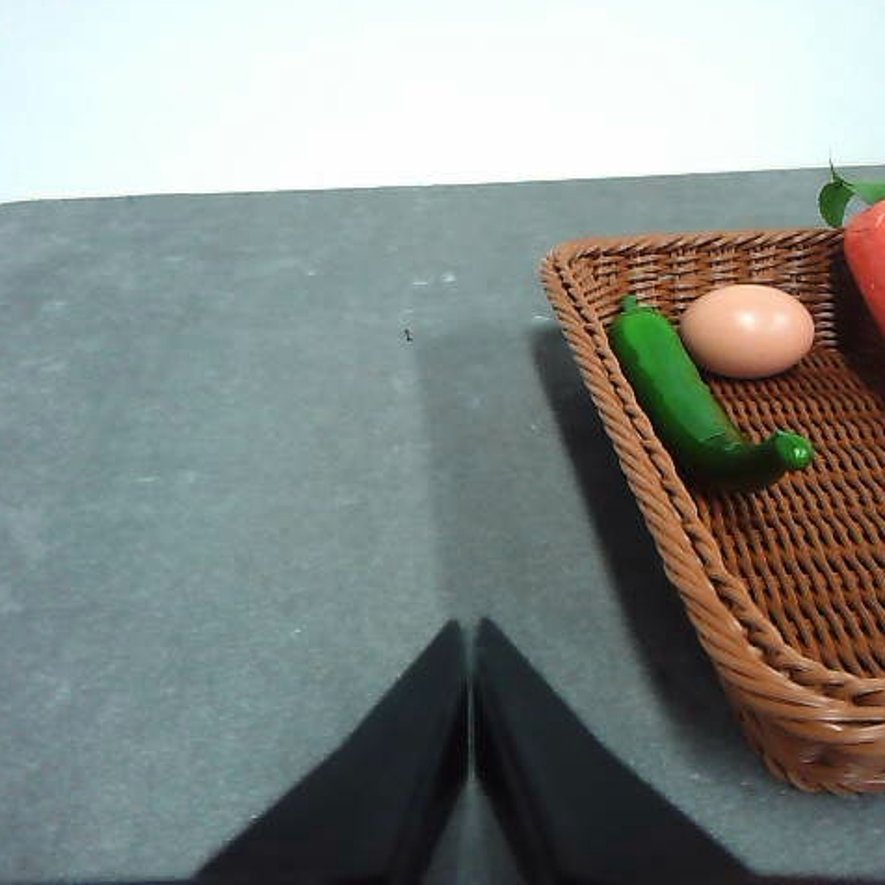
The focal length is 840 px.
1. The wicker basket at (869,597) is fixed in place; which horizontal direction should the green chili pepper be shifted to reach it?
right
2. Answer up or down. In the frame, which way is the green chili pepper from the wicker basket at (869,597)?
up
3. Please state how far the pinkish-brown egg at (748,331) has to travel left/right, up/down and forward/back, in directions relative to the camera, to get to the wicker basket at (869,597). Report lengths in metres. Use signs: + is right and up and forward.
[0.007, -0.100, -0.099]
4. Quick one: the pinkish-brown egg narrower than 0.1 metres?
Yes.
